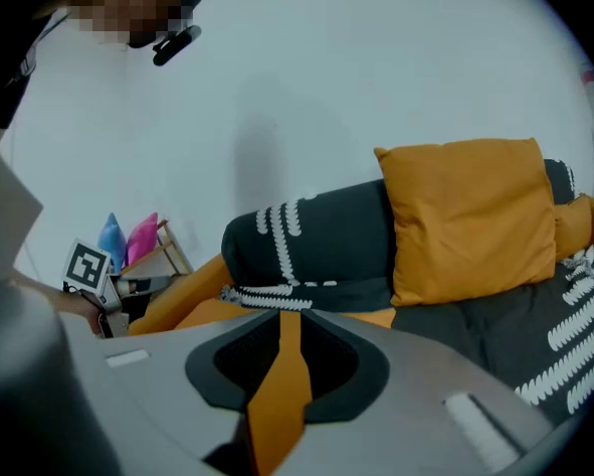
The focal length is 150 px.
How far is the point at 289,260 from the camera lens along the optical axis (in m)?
0.529

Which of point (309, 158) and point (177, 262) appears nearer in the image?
point (309, 158)

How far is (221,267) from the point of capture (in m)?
0.561

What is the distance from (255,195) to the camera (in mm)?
588

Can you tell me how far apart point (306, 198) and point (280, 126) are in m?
0.262

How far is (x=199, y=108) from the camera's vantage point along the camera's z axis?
18.74 inches

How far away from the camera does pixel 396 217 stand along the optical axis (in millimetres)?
302

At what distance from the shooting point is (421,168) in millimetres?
239

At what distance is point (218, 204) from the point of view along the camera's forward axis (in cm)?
67.7

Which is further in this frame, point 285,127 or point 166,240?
point 166,240

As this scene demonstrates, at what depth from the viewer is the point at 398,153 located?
0.266 metres

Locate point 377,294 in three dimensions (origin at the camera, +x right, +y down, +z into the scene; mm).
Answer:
(220, 155, 376)

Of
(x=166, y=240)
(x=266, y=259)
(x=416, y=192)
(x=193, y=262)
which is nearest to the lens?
(x=416, y=192)

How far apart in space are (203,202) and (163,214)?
0.431 m

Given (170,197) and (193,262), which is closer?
(170,197)

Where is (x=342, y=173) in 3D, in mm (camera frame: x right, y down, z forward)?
(142, -202, 445)

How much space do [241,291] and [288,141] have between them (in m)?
0.584

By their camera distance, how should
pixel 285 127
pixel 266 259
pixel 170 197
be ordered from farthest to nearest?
pixel 170 197, pixel 266 259, pixel 285 127

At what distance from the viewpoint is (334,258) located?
0.465 meters

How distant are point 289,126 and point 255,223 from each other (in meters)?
0.366

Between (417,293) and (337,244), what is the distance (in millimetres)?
251

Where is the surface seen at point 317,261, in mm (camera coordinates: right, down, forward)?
(66, 76, 490)

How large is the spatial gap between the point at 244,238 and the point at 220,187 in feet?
0.887
